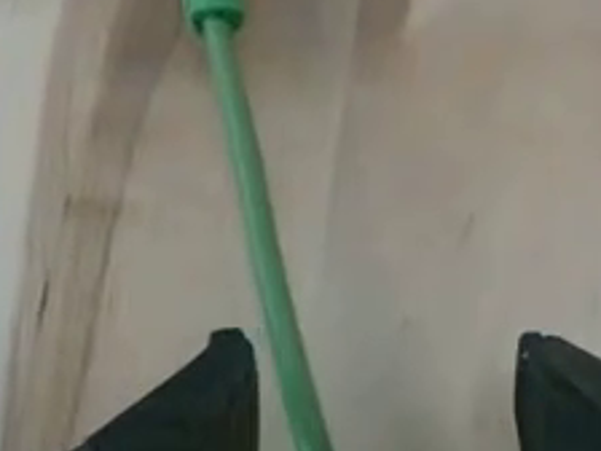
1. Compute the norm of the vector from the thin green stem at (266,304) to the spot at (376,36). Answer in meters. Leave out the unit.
0.050
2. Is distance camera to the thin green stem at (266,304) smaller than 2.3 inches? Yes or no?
No.
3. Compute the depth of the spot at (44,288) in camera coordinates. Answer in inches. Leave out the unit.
5.4
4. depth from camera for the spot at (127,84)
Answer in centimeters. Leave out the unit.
14.9
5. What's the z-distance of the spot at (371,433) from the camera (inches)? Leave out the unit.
4.8
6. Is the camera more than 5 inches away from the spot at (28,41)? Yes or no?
Yes.
